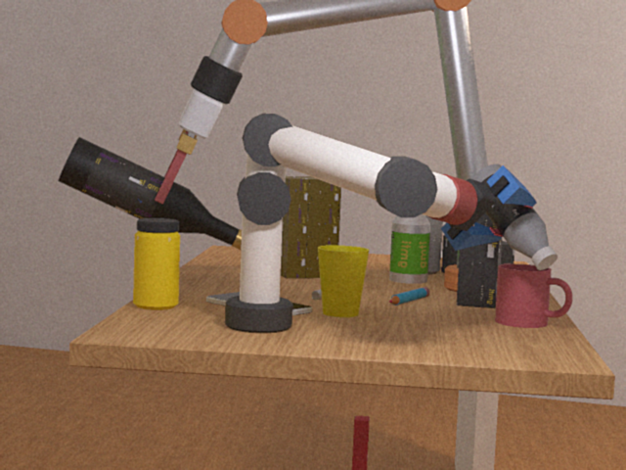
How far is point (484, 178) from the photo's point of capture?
1.454 meters

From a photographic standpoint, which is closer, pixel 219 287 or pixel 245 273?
pixel 245 273

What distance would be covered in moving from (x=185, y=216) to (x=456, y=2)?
20.89 inches

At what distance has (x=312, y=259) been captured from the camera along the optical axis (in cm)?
185.4

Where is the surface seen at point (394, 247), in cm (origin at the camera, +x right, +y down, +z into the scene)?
(13.6, 2.0, 185.5)

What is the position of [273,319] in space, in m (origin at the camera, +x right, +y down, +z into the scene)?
(-0.049, 0.106, 1.392)

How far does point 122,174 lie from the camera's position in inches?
66.66

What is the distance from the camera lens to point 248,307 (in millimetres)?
1388

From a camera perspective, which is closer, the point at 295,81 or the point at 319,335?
the point at 319,335

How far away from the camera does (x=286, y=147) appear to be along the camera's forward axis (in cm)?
135.1

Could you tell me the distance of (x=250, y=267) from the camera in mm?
1401

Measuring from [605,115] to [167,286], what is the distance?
348.2cm

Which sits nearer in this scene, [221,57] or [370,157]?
[370,157]

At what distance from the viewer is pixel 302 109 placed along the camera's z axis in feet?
16.233

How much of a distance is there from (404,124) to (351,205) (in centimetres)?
42.3

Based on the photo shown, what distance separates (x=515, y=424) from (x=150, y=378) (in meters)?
1.593

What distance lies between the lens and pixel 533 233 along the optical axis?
1.404 meters
